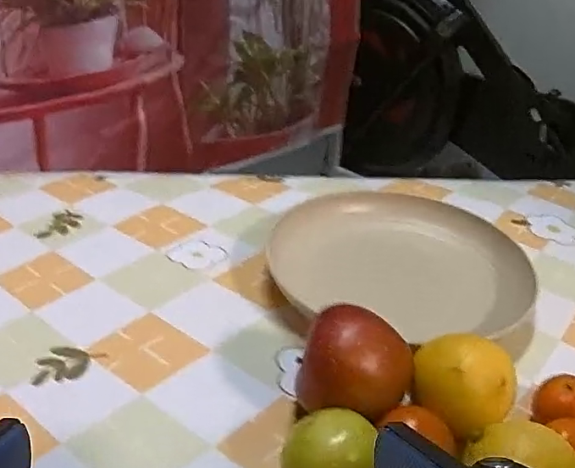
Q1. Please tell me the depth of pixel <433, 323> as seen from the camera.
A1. It's about 16.2 in away.

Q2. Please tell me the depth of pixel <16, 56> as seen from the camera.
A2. It's about 32.8 in away.

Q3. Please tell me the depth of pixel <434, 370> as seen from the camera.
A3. It's about 12.3 in away.

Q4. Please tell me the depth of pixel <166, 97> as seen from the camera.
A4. It's about 42.7 in away.

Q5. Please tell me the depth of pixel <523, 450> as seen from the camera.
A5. It's about 10.0 in away.

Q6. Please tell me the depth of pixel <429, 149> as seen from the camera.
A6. It's about 60.0 in away.

